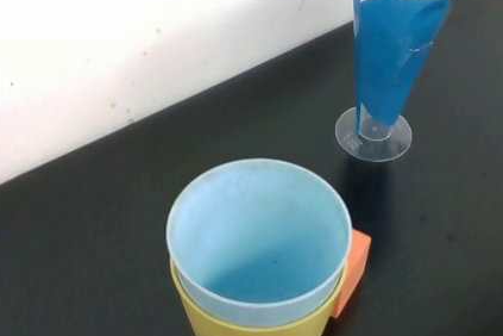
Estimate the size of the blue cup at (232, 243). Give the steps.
Real span: about 7.5 cm
Endpoints: (168, 243), (350, 243)
Span in pixels = 350 - 168 = 182 px
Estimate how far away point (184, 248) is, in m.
0.311
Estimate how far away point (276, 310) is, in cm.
27.8
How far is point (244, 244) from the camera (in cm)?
34.8
